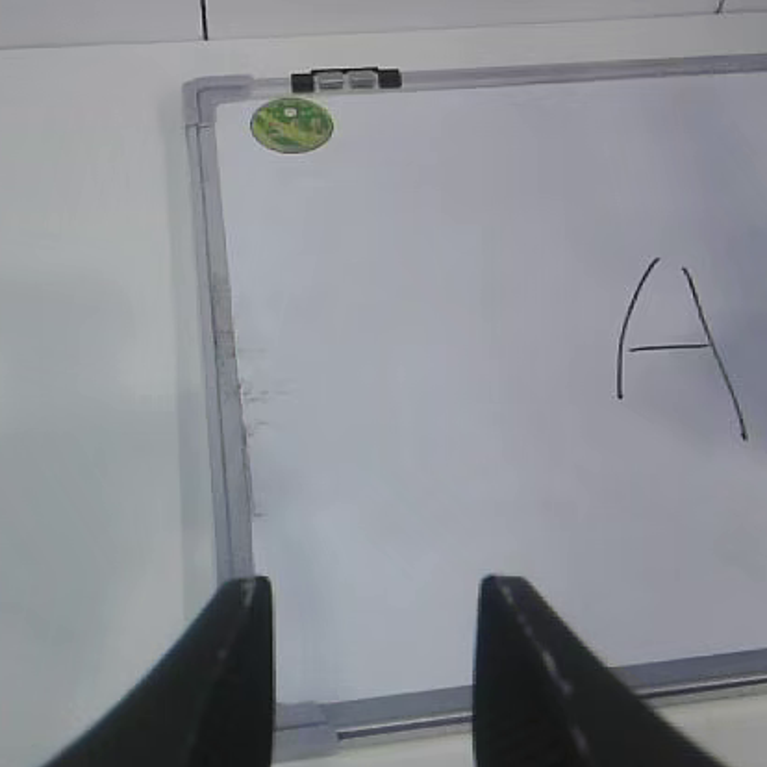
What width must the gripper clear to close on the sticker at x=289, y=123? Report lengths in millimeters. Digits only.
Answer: 50
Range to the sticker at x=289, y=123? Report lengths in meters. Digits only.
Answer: 0.567
